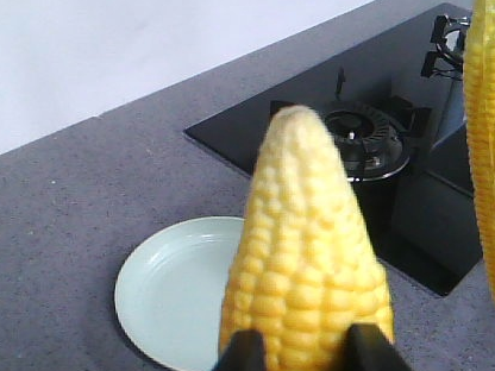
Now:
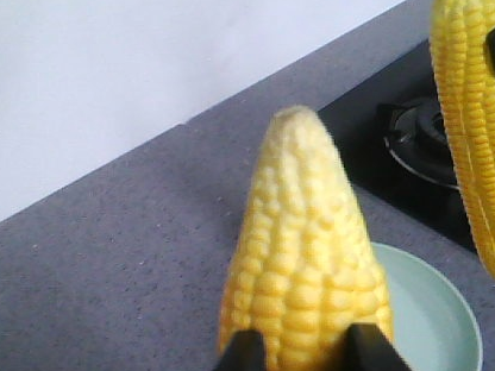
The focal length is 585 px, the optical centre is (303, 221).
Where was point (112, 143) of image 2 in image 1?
[26, 133]
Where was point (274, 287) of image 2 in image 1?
moved
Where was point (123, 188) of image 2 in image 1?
[29, 169]
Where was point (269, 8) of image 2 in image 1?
[182, 19]
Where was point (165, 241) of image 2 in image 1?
[61, 214]
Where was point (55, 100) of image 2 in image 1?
out of view
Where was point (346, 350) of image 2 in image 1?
on the gripper
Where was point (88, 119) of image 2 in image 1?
[0, 109]
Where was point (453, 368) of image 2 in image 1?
hidden
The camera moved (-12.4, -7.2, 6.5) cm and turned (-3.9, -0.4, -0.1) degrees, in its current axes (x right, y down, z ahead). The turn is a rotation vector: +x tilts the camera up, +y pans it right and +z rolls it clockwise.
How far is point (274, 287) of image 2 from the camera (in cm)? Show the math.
In image 1: it moved, so can't triangulate
Estimated depth ≈ 11.2 cm
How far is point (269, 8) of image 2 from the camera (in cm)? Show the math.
In image 1: (182, 19)
Lens distortion: small
With the camera's turn undone = (182, 19) rotated by (3.9, 0.4, 0.1) degrees = (184, -27)
Shift in x = 184 - 269 = -85 px
Pixels from centre = 184 - 303 = -119 px
Depth = (focal length * move right - pixels from centre * move ahead) / shift = (585 * (-12.4) - (-119) * 6.5) / (-85) = (-7254 - (-773.5)) / (-85) = -6480.5 / (-85) = 76.2 cm
